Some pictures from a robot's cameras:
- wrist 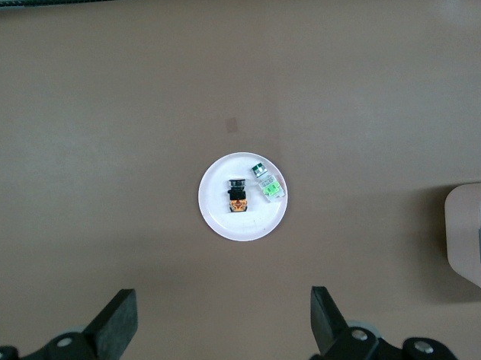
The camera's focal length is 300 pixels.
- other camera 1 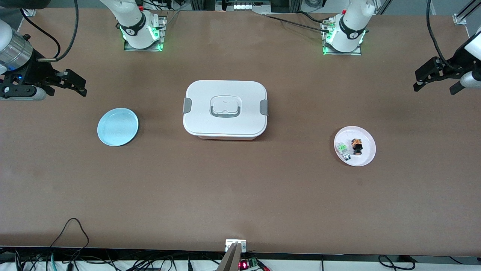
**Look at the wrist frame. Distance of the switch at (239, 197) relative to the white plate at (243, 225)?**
~2.6 inches

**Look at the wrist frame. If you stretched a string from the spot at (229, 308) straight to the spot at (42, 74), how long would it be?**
~25.2 inches

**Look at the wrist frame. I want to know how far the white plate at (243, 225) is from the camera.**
~24.8 inches

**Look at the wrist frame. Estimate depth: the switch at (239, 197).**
~23.7 inches

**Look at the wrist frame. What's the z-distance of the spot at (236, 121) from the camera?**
~24.5 inches

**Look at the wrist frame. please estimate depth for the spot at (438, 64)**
~24.0 inches

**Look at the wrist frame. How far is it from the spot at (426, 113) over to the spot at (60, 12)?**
~31.3 inches

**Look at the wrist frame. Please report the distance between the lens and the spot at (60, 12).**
~24.4 inches

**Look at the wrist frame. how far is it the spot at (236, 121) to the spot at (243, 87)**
~2.8 inches

